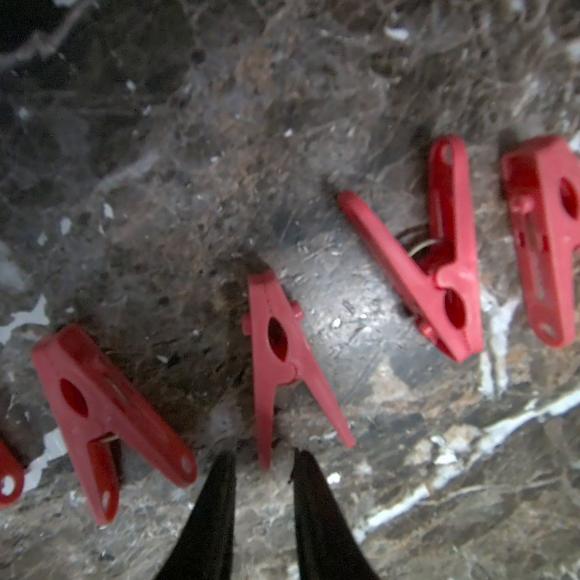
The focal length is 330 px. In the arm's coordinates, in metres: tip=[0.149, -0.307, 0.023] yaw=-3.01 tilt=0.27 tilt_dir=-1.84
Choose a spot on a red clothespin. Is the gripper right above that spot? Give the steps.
Red clothespin: pixel (562, 218)
Where the gripper would land: (259, 462)
Offset right in the picture ≈ 0.080 m
Offset up in the picture ≈ 0.066 m
Picture right, in the arm's axes = (cos(yaw), sin(yaw)) = (cos(-3.01), sin(-3.01)) = (-0.991, -0.131)
Picture up, in the arm's axes = (-sin(yaw), cos(yaw)) = (0.131, -0.991)
Move = offset right × picture right + offset up × picture up = 0.080 × (-0.991, -0.131) + 0.066 × (0.131, -0.991) = (-0.071, -0.076) m
Goal = tip + move = (0.149, -0.307) + (-0.071, -0.076) = (0.078, -0.383) m
Length of the move = √((-0.071)² + (-0.076)²) = 0.104 m
Lined up (within 0.02 m)? 0.104 ≥ 0.02, so no
